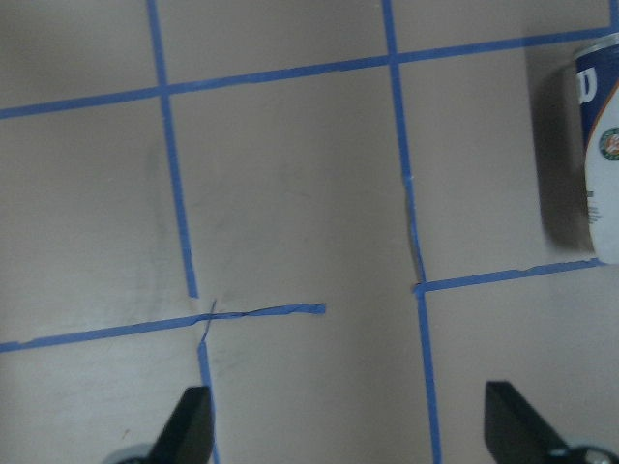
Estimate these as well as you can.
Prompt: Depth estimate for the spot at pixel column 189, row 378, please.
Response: 48.3 cm

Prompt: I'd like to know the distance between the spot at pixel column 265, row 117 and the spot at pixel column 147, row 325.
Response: 25.3 cm

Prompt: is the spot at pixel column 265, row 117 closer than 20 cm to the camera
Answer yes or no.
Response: no

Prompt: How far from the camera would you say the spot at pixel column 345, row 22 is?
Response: 46.2 cm

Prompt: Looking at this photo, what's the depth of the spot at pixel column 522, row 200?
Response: 48.1 cm

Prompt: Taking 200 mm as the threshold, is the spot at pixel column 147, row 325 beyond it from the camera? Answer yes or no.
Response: yes

